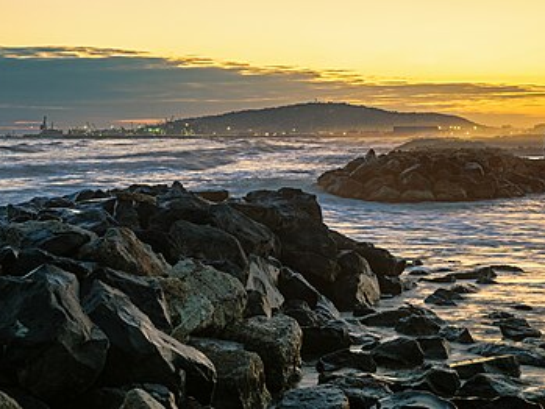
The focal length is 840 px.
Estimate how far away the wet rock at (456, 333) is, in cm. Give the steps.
Edges: (439, 332), (473, 337)
Real size ≈ 31.0 cm
Size in pixels = sqrt((473 - 439)^2 + (337 - 332)^2) = 34 px
Depth = focal length * real size / size in pixels = 840 * 31.0 / 34 = 765.9 cm
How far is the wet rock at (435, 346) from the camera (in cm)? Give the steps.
Edges: (420, 348), (450, 348)
Real size ≈ 24.9 cm
Size in pixels = 450 - 420 = 30 px
Depth = focal length * real size / size in pixels = 840 * 24.9 / 30 = 697.2 cm
